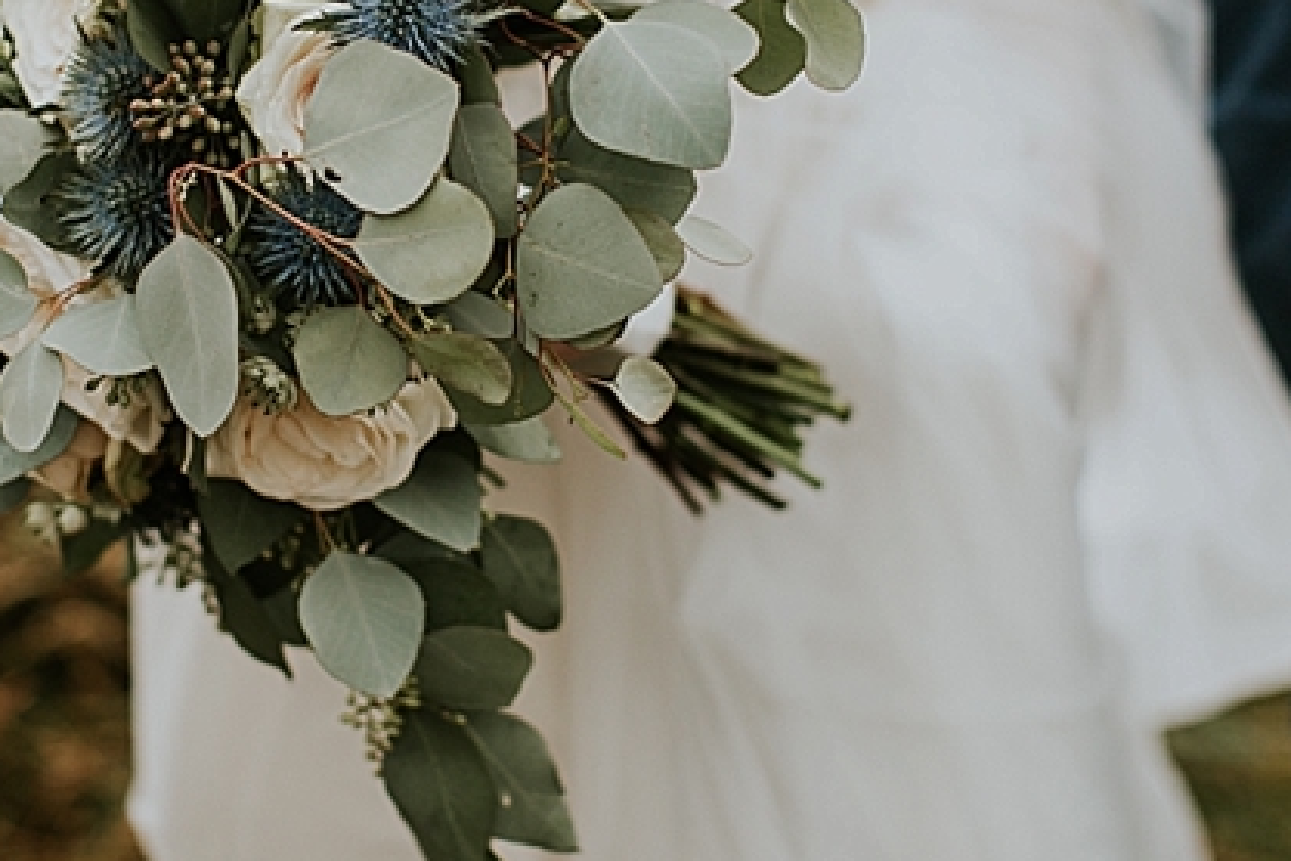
- How big is the eucalyptus leaf at pixel (x=193, y=329) along its longest side?
- The span of the eucalyptus leaf at pixel (x=193, y=329) along its longest direction is 0.057 metres.
- Camera-to-blue thistle flower at pixel (x=410, y=1) range?
- The blue thistle flower at pixel (x=410, y=1) has a depth from the camera of 0.765 metres.
